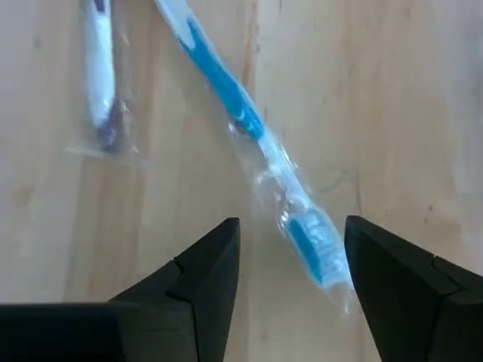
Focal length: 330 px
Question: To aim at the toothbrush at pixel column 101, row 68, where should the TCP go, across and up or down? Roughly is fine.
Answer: 8 cm to the left / 5 cm up

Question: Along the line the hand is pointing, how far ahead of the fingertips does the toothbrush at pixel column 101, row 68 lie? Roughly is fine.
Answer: about 5 cm

